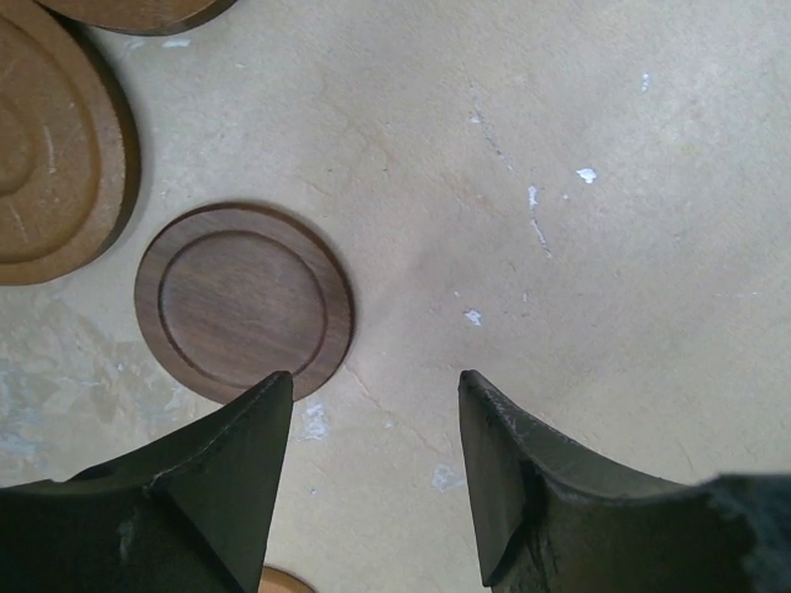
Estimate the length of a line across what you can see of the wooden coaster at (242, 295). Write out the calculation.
Physical span ≈ 8.8 cm
Edge pixels: (136, 306), (351, 298)
Span in the image = √((351 - 136)² + (306 - 298)²) = 215 px
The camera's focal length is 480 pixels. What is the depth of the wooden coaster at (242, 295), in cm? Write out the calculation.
Distance from the camera = focal length × physical span / span in the image = 480 × 8.8 / 215 = 19.6 cm
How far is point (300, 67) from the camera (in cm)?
17.0
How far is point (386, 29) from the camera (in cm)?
16.6
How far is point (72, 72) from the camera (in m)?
0.162
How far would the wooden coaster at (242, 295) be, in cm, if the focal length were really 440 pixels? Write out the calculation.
Distance from the camera = focal length × physical span / span in the image = 440 × 8.8 / 215 = 18.0 cm
